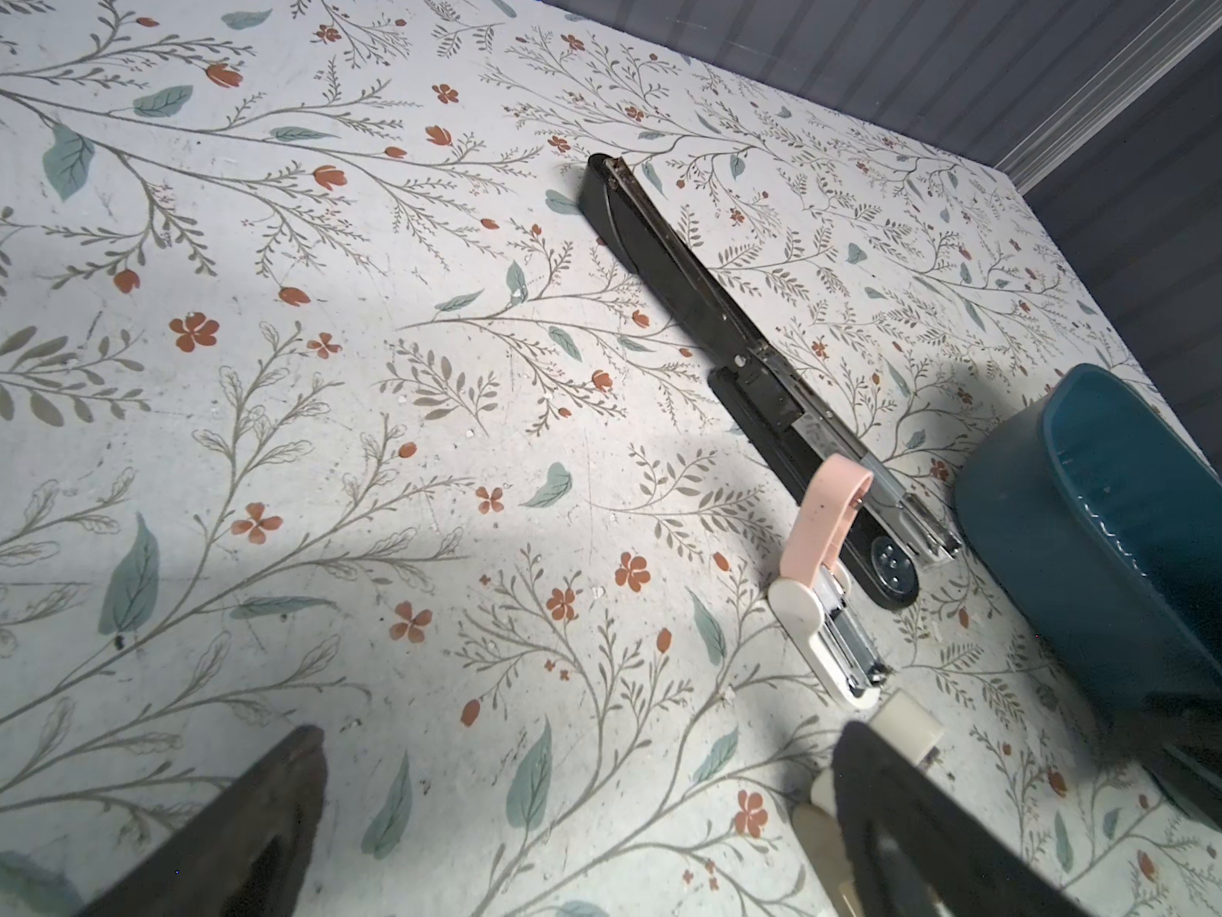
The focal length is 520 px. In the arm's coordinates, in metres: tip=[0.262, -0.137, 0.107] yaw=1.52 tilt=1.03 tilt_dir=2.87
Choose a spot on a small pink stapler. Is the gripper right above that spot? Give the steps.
Small pink stapler: pixel (809, 590)
Going straight down, the gripper lands at: (475, 769)
Gap right in the image ≈ 0.134 m
Gap up in the image ≈ 0.062 m
Image right, in the arm's axes = (cos(yaw), sin(yaw)) = (cos(1.52), sin(1.52)) = (0.051, 0.999)
Image up, in the arm's axes = (-sin(yaw), cos(yaw)) = (-0.999, 0.051)
Move = gap right × image right + gap up × image up = 0.134 × (0.051, 0.999) + 0.062 × (-0.999, 0.051) = (-0.055, 0.137) m
Target = tip + move = (0.262, -0.137) + (-0.055, 0.137) = (0.207, 0.000) m
Length of the move = √((-0.055)² + 0.137²) = 0.148 m
Lined up (within 0.02 m)? 0.148 ≥ 0.02, so no
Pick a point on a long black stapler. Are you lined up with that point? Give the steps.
Long black stapler: pixel (788, 422)
Going straight down, the gripper lands at: (475, 769)
Gap right in the image ≈ 0.147 m
Gap up in the image ≈ 0.148 m
Image right, in the arm's axes = (cos(yaw), sin(yaw)) = (cos(1.52), sin(1.52)) = (0.051, 0.999)
Image up, in the arm's axes = (-sin(yaw), cos(yaw)) = (-0.999, 0.051)
Move = gap right × image right + gap up × image up = 0.147 × (0.051, 0.999) + 0.148 × (-0.999, 0.051) = (-0.140, 0.154) m
Target = tip + move = (0.262, -0.137) + (-0.140, 0.154) = (0.122, 0.017) m
Length of the move = √((-0.140)² + 0.154²) = 0.208 m
Lined up (within 0.02 m)? 0.208 ≥ 0.02, so no
